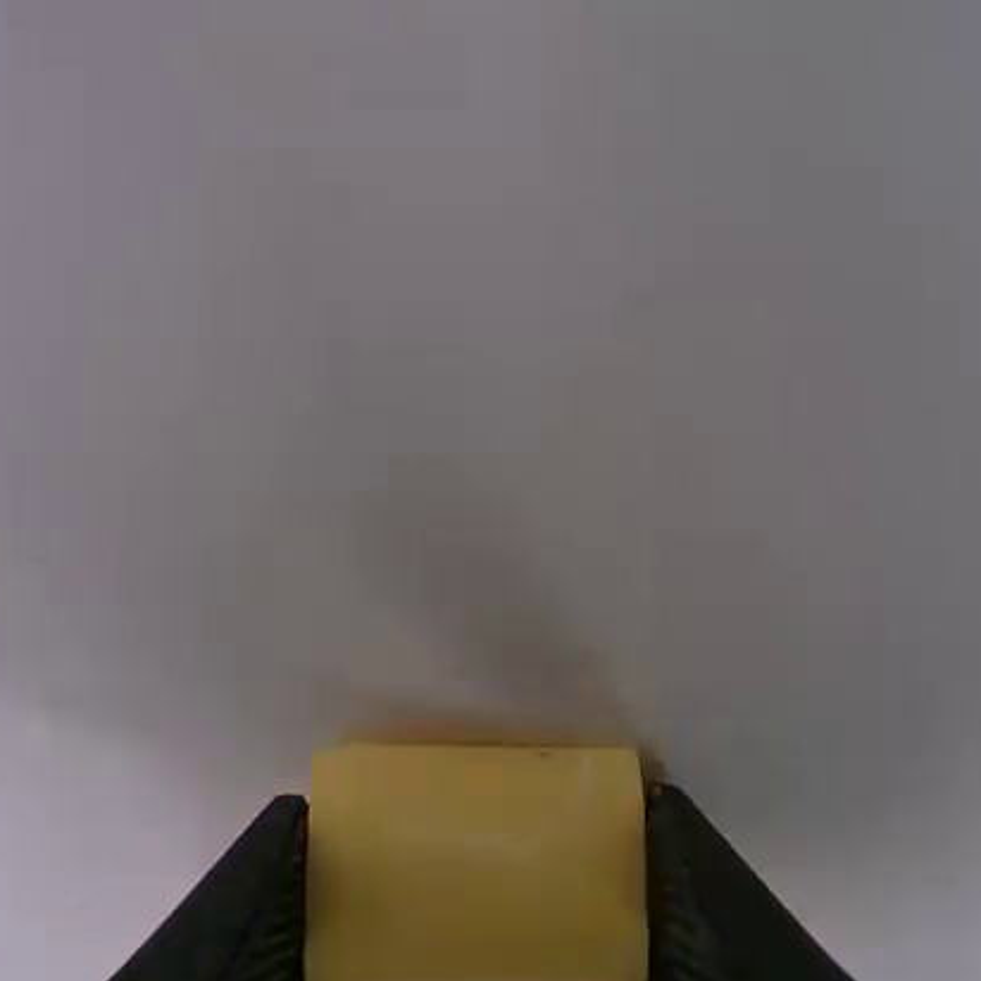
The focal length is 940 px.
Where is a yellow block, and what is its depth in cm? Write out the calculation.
Pixel: (477, 929)
Edges: (308, 903), (644, 903)
Span in the image = 644 - 308 = 336 px
Actual span ≈ 3.0 cm
Distance = focal length · actual span / span in the image = 940 · 3.0 / 336 = 8.4 cm
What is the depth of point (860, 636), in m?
0.083
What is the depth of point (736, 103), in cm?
6.0
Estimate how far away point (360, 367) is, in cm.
7.6
